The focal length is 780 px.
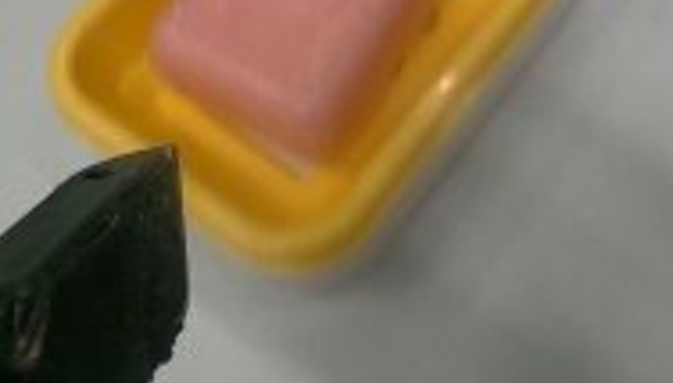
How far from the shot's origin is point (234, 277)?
0.208m

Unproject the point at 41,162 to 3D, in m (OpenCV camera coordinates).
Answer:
(-0.082, -0.008, 0.227)

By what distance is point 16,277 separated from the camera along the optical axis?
0.227 ft

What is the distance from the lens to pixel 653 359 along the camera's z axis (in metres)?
0.186

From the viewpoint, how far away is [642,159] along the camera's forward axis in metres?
0.203

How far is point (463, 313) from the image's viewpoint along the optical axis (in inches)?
7.72

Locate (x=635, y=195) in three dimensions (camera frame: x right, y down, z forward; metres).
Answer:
(0.079, 0.001, 0.200)

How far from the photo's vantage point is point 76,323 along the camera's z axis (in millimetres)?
74

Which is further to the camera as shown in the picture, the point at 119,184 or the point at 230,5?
the point at 230,5

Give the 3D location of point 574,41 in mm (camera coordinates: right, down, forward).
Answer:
(69, -43, 218)

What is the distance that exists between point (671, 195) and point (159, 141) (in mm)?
134

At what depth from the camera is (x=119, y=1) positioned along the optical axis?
201 millimetres

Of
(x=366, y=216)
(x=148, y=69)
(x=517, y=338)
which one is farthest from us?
(x=148, y=69)

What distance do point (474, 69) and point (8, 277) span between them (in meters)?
0.131

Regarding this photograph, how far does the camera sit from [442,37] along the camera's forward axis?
0.688 ft

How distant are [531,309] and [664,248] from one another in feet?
0.126

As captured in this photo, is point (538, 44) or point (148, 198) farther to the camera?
point (538, 44)

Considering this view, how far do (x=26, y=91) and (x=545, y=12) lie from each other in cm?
15.0

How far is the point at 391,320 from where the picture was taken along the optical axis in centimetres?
19.8

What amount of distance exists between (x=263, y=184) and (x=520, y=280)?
0.070 meters

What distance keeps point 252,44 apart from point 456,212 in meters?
0.069

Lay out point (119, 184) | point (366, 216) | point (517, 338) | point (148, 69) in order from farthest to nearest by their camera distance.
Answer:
1. point (148, 69)
2. point (517, 338)
3. point (366, 216)
4. point (119, 184)

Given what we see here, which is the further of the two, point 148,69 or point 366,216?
point 148,69
